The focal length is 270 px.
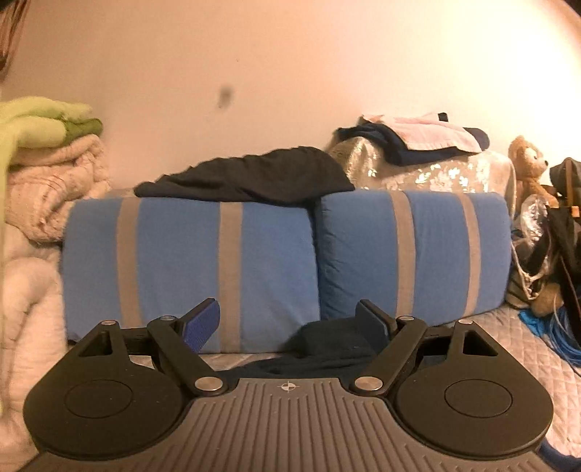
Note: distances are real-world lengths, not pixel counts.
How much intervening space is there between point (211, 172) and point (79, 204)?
30.8cm

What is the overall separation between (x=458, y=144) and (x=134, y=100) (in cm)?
89.8

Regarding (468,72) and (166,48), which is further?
(468,72)

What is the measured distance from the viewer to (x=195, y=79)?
0.62 metres

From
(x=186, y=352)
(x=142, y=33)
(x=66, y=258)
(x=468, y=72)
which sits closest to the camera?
(x=186, y=352)

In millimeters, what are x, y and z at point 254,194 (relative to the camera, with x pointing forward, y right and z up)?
(503, -70, 88)

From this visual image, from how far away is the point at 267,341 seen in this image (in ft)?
1.61

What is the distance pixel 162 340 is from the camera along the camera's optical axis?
0.07 metres

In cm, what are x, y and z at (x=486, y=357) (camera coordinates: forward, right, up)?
(6.1, 6.1, -3.7)

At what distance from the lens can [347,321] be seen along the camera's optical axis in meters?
0.49

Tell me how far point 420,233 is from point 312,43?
616 mm

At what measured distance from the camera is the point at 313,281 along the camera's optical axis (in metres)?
0.52

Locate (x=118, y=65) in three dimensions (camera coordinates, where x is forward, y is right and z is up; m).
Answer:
(0.527, -0.505, 0.510)

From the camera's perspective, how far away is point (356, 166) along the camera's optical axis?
0.59 metres

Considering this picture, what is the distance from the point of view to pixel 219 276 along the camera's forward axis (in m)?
0.46

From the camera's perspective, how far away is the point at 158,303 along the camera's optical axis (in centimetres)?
43.1

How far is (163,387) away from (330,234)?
0.47 m

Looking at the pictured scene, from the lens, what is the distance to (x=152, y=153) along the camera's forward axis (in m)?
0.66

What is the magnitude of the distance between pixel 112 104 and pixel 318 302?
2.554 feet

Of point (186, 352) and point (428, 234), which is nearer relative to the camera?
point (186, 352)

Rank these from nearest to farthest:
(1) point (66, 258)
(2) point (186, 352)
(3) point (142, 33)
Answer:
(2) point (186, 352) → (1) point (66, 258) → (3) point (142, 33)

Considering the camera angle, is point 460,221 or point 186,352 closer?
point 186,352

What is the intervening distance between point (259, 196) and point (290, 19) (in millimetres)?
588
